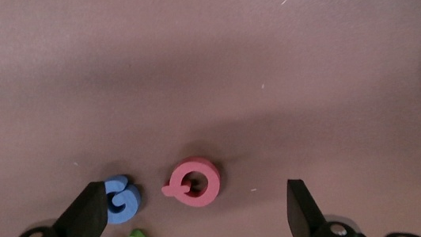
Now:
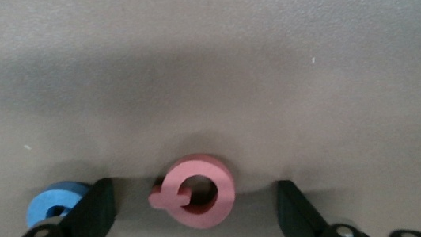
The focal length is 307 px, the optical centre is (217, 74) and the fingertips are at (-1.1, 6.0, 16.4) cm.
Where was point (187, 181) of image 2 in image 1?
[187, 175]
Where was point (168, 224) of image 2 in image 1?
[177, 205]
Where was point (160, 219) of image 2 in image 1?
[171, 202]
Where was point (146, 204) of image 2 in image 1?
[161, 193]
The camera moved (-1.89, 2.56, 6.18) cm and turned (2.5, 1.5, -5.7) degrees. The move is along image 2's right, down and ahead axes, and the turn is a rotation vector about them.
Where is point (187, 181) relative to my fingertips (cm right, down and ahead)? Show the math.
Same point in image 1: (187, 175)
Lens distortion: small
Without the rotation = (187, 175) rotated by (-2.5, -1.5, 5.7) degrees = (168, 186)
Shift in x = 168 − 187 = -19 px
Pixels from centre = 168 − 217 = -49 px
Depth = (focal length × move right − pixels from centre × move ahead) ÷ shift = (307 × (-1.89) − (-49) × 6.18) ÷ (-19) = (-580.23 − (-302.82)) ÷ (-19) = -277.41 ÷ (-19) = 14.6 cm
Right of the camera = (x − centre x) × depth ÷ focal length = (187 − 217) × 14.6 ÷ 307 = -1.4 cm
Down from the camera = (y − centre y) × depth ÷ focal length = (181 − 74) × 14.6 ÷ 307 = 5.1 cm
From the fingertips = (right, down, depth) − fingertips = (-1.4, 5.1, 14.6) − (-1.1, 6.0, 16.4) = (-0.3, -0.9, -1.8) cm
Is that point where the fingertips would close? maybe
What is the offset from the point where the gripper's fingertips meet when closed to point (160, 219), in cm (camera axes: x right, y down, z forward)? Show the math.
Same point in image 1: (171, 202)
Lens distortion: small, but the shift is too small to rely on once the turn is undone
Depth by eye ≈ 14.6 cm
Right of the camera = (x − centre x) × depth ÷ focal length = (160 − 217) × 14.6 ÷ 307 = -2.7 cm
Down from the camera = (y − centre y) × depth ÷ focal length = (219 − 74) × 14.6 ÷ 307 = 6.9 cm
From the fingertips = (right, down, depth) − fingertips = (-2.7, 6.9, 14.6) − (-1.1, 6.0, 16.4) = (-1.6, 0.9, -1.8) cm
Is that point where the fingertips would close? yes
